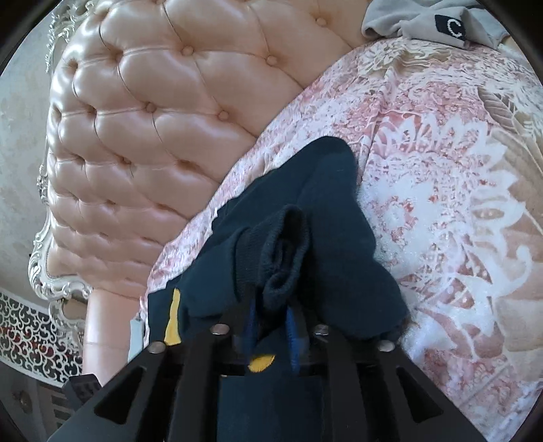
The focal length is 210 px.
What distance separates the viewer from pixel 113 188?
381mm

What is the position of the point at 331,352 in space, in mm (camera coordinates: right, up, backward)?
(22, -42, -64)

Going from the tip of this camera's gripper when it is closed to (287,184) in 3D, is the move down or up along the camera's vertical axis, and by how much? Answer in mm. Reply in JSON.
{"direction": "up", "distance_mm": 76}

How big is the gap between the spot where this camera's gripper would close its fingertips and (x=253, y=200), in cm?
8.7

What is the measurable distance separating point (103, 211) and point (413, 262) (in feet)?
1.981

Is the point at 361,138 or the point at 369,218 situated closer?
the point at 369,218

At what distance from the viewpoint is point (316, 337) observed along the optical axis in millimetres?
73

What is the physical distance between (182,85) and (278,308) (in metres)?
0.353

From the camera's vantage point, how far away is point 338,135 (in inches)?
6.62

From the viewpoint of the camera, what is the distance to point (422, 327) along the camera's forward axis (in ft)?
0.234

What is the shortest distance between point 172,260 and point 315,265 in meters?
0.382

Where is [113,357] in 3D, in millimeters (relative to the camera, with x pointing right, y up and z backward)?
(-542, -430, -482)

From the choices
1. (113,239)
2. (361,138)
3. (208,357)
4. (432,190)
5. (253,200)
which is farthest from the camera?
(113,239)

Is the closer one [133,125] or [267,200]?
[267,200]

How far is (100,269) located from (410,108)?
0.862m

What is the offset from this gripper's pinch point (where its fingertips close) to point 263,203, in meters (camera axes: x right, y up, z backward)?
(-0.005, 0.062, -0.046)

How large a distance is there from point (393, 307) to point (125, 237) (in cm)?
61.4

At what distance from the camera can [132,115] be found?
27.8 cm

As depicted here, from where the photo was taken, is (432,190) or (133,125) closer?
(432,190)

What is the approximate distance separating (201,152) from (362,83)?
299mm

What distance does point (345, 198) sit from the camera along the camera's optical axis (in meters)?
0.117

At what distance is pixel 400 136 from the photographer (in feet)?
0.384

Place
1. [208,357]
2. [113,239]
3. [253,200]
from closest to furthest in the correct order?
[208,357] < [253,200] < [113,239]

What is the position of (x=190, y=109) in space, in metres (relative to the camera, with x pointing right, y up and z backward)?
(-0.134, 0.212, -0.294)

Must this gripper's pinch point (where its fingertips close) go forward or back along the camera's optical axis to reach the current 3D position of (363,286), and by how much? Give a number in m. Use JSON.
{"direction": "back", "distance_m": 0.037}

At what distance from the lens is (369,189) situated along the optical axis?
0.125 meters

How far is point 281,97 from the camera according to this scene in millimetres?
308
